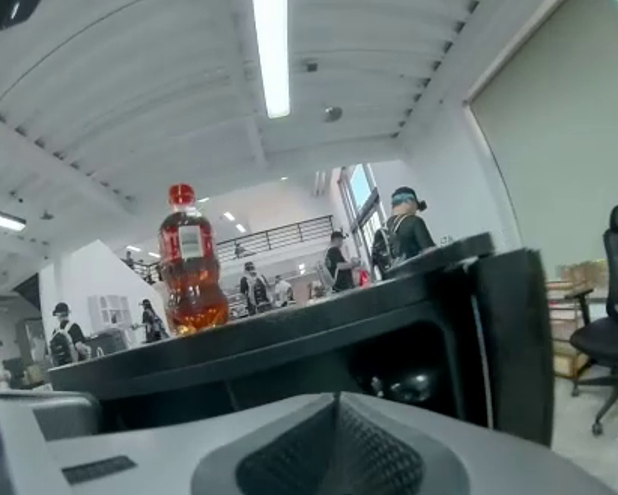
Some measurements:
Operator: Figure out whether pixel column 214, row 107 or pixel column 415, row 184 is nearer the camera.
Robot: Pixel column 214, row 107.
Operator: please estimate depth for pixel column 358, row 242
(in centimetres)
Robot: 582 cm.
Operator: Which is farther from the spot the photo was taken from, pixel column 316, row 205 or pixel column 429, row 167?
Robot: Pixel column 316, row 205.
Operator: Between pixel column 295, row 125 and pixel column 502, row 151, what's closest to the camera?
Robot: Pixel column 502, row 151.
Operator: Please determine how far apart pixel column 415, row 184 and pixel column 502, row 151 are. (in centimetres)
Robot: 136 cm.
